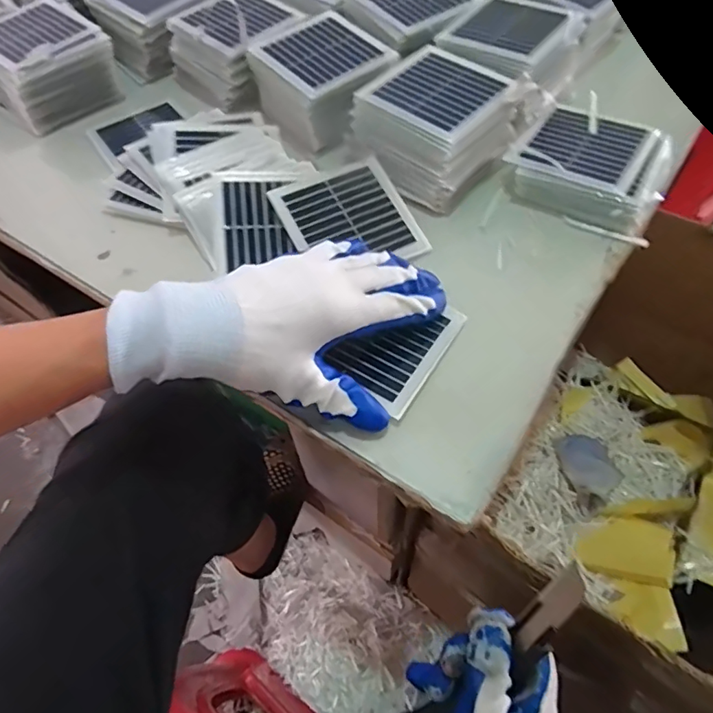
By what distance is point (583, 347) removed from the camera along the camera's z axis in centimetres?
102.0

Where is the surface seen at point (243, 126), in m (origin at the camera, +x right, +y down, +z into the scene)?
(-0.098, -0.200, 0.455)

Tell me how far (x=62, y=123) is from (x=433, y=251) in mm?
406

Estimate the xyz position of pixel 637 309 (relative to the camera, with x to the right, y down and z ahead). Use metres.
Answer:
(0.487, -0.081, 0.903)

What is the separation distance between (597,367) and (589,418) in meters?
0.191

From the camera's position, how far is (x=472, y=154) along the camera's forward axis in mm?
408

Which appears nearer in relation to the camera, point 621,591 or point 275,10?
point 275,10

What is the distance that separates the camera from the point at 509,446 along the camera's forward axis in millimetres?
317

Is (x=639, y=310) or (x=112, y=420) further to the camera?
(x=639, y=310)

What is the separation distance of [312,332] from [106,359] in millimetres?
108

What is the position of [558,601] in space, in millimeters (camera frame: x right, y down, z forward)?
(117, 142, 303)

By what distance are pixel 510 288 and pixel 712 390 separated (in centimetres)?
74.9

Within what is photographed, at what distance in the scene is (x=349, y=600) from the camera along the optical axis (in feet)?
3.063

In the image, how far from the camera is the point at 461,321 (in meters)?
0.361

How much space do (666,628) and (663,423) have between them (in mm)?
317

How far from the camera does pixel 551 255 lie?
394mm

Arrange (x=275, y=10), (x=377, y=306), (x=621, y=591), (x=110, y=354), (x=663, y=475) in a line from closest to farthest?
1. (x=110, y=354)
2. (x=377, y=306)
3. (x=275, y=10)
4. (x=621, y=591)
5. (x=663, y=475)

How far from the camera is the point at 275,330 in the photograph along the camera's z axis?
0.937 ft

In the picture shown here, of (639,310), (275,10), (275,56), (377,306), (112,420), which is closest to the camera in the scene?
(377,306)

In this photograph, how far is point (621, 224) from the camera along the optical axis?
1.291 ft

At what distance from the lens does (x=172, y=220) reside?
41.9 cm

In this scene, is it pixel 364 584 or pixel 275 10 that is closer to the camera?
pixel 275 10

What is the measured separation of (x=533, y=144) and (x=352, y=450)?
29.4 cm
